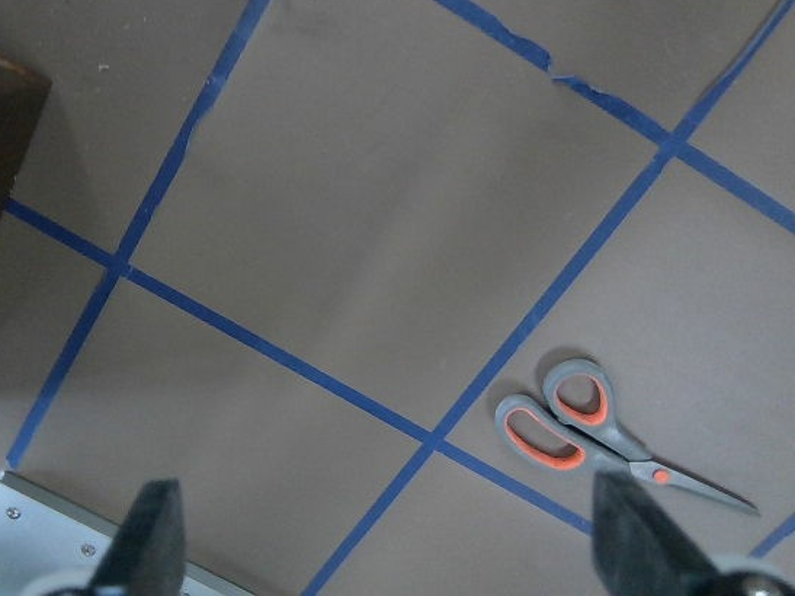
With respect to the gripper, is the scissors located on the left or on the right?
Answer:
right
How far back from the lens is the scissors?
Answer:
approximately 44.2 cm
